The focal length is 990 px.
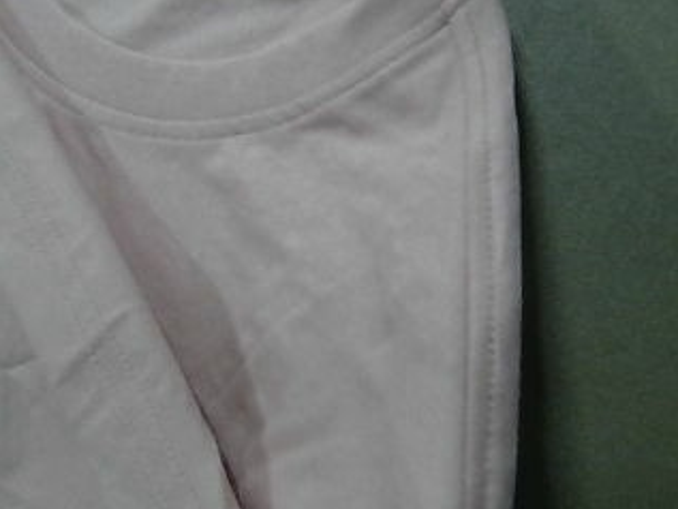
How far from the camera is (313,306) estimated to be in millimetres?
215

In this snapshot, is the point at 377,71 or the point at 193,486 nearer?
the point at 193,486

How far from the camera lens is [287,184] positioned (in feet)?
0.741

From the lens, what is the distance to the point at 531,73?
227 millimetres

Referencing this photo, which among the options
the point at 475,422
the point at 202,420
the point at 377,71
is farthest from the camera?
the point at 377,71

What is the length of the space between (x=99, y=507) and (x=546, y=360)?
105mm

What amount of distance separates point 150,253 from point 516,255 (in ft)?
0.282

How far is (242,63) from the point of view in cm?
23.6

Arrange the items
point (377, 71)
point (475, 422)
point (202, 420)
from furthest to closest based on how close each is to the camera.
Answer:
point (377, 71), point (202, 420), point (475, 422)

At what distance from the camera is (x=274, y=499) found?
201mm

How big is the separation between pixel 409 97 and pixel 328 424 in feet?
0.245

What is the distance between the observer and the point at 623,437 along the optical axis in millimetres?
205

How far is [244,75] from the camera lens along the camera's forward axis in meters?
0.235

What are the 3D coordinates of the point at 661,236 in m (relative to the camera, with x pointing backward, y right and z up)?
(-0.212, 0.068, 0.004)

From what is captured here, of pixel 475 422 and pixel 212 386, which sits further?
pixel 212 386

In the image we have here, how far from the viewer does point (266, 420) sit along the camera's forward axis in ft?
0.693

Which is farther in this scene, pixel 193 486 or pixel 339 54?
pixel 339 54

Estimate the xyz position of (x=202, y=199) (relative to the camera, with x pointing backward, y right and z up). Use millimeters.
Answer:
(-232, -32, 13)

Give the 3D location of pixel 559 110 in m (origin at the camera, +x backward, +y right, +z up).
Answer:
(-0.224, 0.049, 0.032)

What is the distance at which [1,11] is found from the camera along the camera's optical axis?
0.262m

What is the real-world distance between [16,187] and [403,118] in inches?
3.75

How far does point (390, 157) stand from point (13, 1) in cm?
11.5
